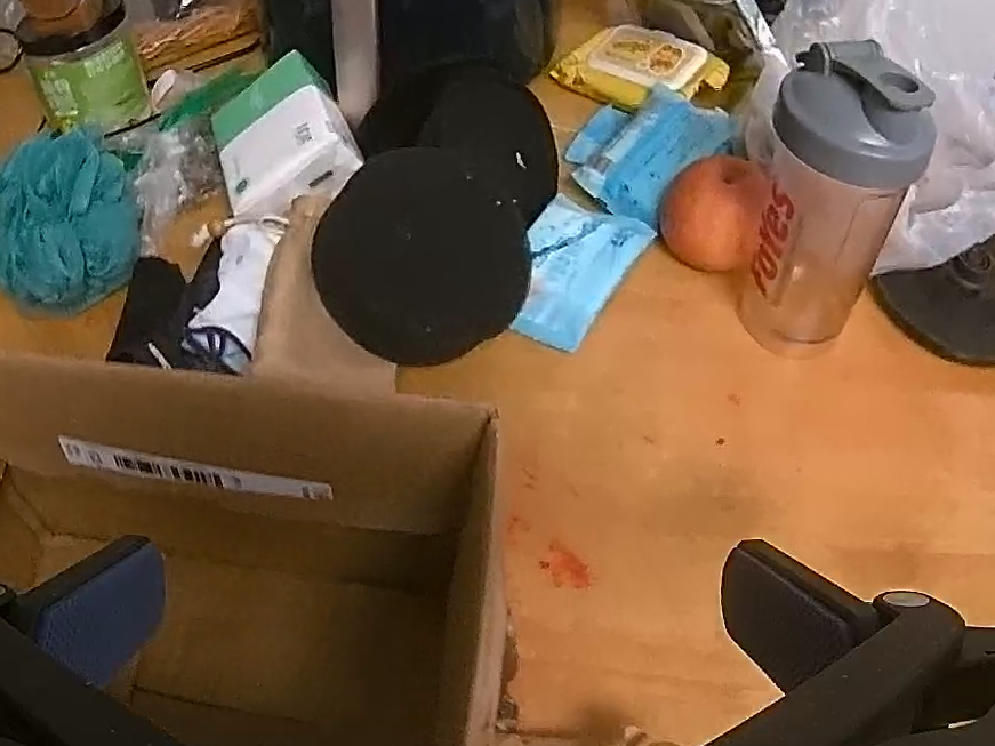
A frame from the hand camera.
[request] If this photo were flipped left-to-right, would the black sponge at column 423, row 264 be to the right or left of the blue packet at column 587, row 254?
[reply] Right.
[request] Which side of the blue packet at column 587, row 254, right or left as the camera sees it, would you poke so that it slides closer to the black sponge?
[reply] Right.
